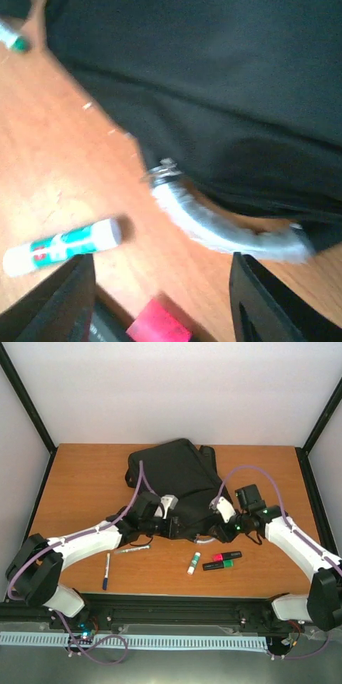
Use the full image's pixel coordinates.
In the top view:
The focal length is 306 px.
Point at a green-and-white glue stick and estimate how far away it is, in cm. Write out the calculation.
Position in the image: (61, 246)
Endpoints: (3, 266), (120, 230)
Size in pixels = sqrt((120 - 3)^2 + (266 - 230)^2) = 122 px
True size: about 8.5 cm
Depth = focal length * true size / size in pixels = 306 * 8.5 / 122 = 21.3 cm
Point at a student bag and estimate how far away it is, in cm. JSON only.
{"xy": [259, 79], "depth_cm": 13.1}
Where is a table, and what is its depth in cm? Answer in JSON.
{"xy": [4, 155], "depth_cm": 24.7}
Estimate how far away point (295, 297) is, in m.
0.064
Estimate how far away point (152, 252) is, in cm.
20.9
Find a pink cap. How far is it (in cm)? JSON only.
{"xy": [160, 327], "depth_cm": 18.5}
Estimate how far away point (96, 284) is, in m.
0.213
